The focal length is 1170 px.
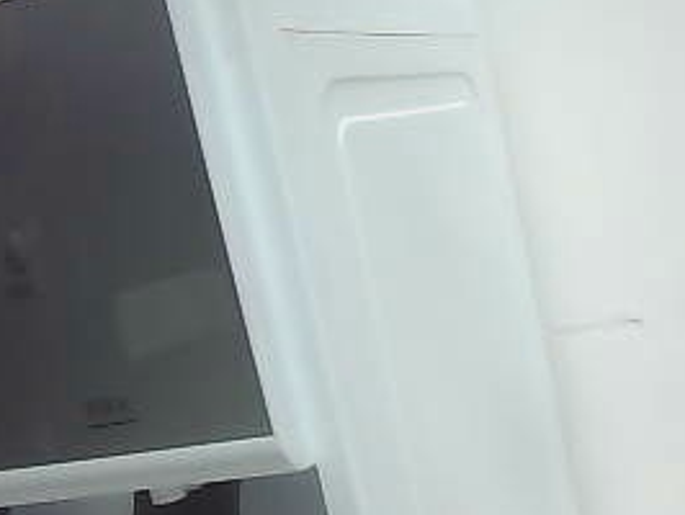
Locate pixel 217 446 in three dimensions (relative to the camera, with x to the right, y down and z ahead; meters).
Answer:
(-0.041, 0.062, 0.385)

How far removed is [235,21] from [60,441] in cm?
15.4

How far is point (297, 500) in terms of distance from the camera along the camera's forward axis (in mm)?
437

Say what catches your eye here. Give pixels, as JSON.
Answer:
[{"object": "water dispenser", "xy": [390, 310]}]

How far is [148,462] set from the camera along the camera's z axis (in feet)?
1.299

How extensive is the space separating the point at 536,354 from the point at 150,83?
267 millimetres

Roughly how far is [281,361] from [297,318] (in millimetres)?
15

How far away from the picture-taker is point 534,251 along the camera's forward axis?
1.947ft

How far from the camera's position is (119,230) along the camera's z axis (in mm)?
387

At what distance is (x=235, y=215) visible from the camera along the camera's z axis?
0.372m

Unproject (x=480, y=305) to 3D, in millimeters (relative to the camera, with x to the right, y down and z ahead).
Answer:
(61, 21, 513)

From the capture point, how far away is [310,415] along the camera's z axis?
38.3 centimetres

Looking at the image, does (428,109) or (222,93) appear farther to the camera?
(428,109)

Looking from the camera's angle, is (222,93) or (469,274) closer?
(222,93)

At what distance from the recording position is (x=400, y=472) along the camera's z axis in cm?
41.7

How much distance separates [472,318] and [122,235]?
6.82 inches

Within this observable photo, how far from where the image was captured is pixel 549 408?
0.572 m
